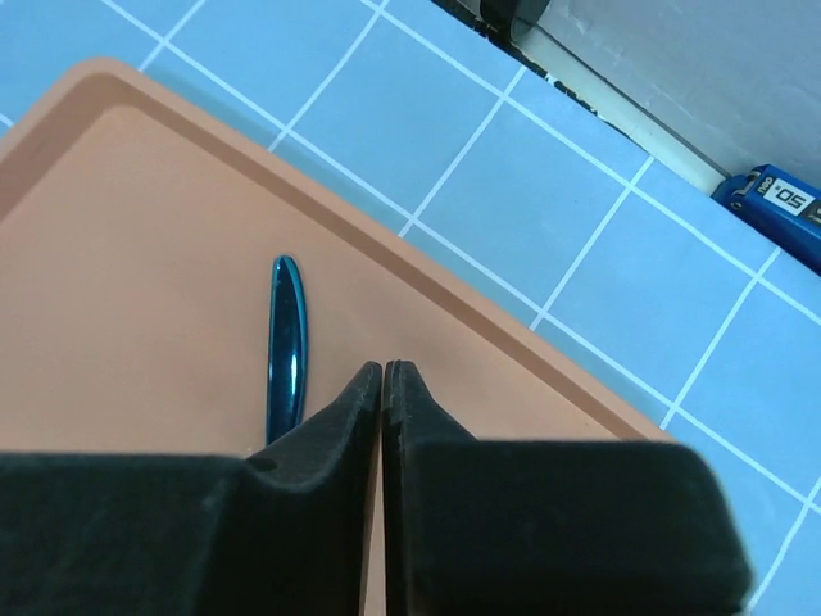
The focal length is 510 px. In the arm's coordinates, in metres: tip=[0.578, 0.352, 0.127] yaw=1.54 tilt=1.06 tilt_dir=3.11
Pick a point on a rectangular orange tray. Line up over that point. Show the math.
Rectangular orange tray: pixel (146, 218)
Spot straight below the gripper: (387, 384)
Gap right in the image ≈ -0.114 m
Gap up in the image ≈ 0.077 m
Image right, in the arm's axes = (cos(yaw), sin(yaw)) = (cos(1.54), sin(1.54)) = (0.031, 1.000)
Image up, in the arm's axes = (-sin(yaw), cos(yaw)) = (-1.000, 0.031)
Move = gap right * image right + gap up * image up = -0.114 * (0.031, 1.000) + 0.077 * (-1.000, 0.031) = (-0.081, -0.112) m
Goal = tip + move = (0.578, 0.352) + (-0.081, -0.112) = (0.497, 0.240) m
Length of the move = sqrt((-0.081)^2 + (-0.112)^2) = 0.138 m
Lined up to begin with (within 0.02 m)? 0.138 >= 0.02, so no
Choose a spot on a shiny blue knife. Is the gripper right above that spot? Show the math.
Shiny blue knife: pixel (289, 317)
Spot straight below the gripper: (387, 384)
Gap right in the image ≈ -0.045 m
Gap up in the image ≈ 0.029 m
Image right, in the arm's axes = (cos(yaw), sin(yaw)) = (cos(1.54), sin(1.54)) = (0.031, 1.000)
Image up, in the arm's axes = (-sin(yaw), cos(yaw)) = (-1.000, 0.031)
Move = gap right * image right + gap up * image up = -0.045 * (0.031, 1.000) + 0.029 * (-1.000, 0.031) = (-0.030, -0.044) m
Goal = tip + move = (0.578, 0.352) + (-0.030, -0.044) = (0.548, 0.308) m
Length of the move = sqrt((-0.030)^2 + (-0.044)^2) = 0.053 m
Lined up (within 0.02 m)? 0.053 >= 0.02, so no
